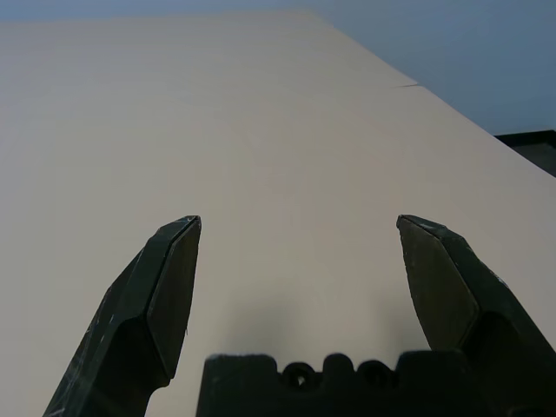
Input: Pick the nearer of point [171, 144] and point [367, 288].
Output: Point [367, 288]
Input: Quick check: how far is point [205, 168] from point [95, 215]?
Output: 9 centimetres
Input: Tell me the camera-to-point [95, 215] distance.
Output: 25 centimetres
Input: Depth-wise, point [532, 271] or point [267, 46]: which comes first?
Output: Point [532, 271]
